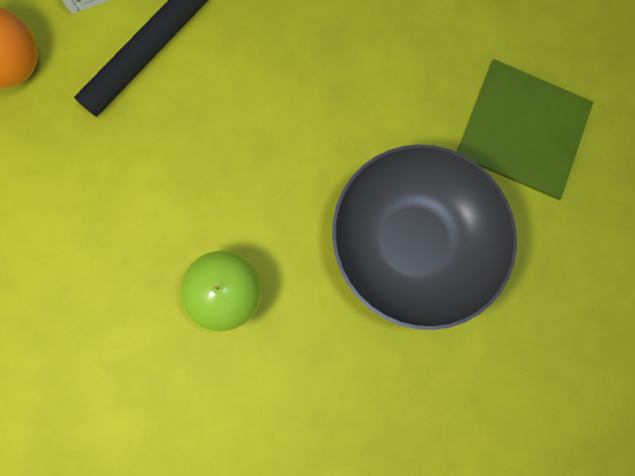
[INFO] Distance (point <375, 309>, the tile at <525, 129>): 24.2 cm.
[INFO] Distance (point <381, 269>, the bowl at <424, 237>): 5.1 cm.
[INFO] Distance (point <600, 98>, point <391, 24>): 22.6 cm.
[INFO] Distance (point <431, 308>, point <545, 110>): 23.4 cm.
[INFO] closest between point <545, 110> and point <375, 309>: Point <375, 309>.
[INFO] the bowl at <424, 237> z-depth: 48.8 cm.
